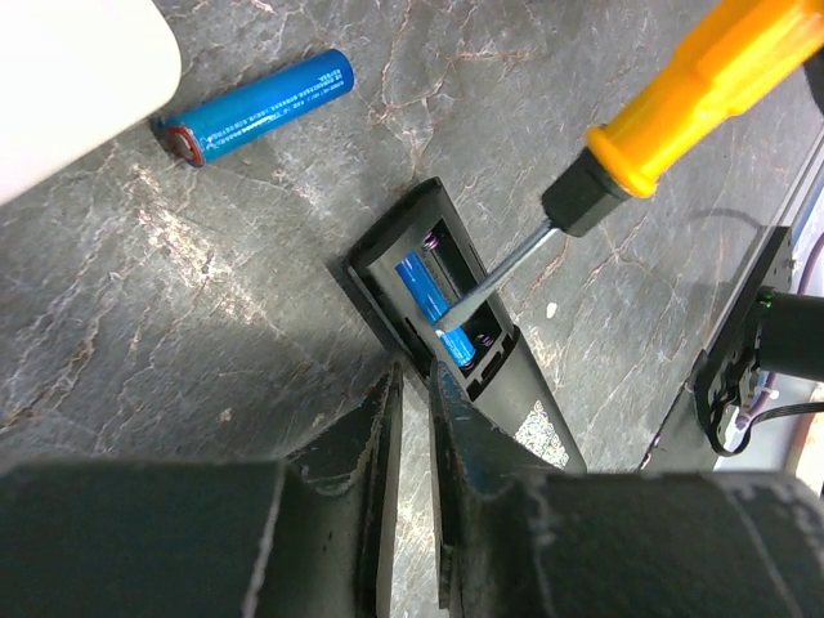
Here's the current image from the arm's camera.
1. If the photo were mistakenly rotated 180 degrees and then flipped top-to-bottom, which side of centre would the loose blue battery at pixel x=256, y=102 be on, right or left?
Right
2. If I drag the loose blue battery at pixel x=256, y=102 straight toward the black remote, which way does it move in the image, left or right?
Right
